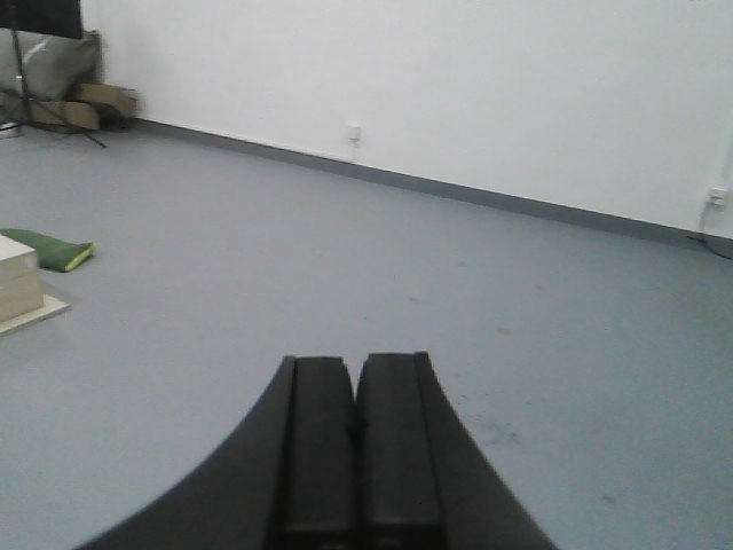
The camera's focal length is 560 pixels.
the green pouch at (52, 249) camera distance ... 243 cm
closest between the spot at pixel (629, 67) and the spot at pixel (288, 411) ... The spot at pixel (288, 411)
the spot at pixel (72, 306) depth (from camera) ... 209 cm
the white wall at (458, 93) depth (from camera) ... 323 cm
range the white wall at (458, 93) to the green pouch at (52, 249) ... 222 cm
measured distance the spot at pixel (406, 526) to the spot at pixel (214, 125) ... 442 cm
depth to the spot at pixel (214, 125) ... 427 cm
